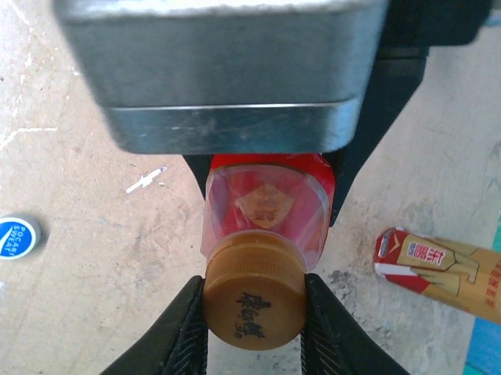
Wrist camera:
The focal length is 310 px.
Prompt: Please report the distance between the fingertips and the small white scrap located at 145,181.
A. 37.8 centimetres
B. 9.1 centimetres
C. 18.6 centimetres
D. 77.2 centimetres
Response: C

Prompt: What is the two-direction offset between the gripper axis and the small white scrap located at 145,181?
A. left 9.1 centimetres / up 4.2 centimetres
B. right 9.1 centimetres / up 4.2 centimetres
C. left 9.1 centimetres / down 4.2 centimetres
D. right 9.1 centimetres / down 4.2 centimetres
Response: C

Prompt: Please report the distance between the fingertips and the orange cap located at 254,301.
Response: 1.5 centimetres

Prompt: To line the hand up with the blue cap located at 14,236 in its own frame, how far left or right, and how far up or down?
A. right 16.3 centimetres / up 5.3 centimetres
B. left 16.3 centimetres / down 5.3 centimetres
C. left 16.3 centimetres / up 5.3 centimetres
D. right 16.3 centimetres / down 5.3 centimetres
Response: B

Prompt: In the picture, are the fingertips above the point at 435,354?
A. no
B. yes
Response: B

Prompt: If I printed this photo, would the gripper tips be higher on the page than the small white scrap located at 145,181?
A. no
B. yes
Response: A

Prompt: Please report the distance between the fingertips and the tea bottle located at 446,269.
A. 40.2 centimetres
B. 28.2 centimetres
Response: B

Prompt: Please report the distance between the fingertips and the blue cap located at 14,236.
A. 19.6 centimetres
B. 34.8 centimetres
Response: A

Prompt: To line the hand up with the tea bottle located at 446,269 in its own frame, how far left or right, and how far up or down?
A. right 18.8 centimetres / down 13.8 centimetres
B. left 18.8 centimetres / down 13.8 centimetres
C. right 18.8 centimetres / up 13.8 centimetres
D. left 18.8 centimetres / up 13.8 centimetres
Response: A

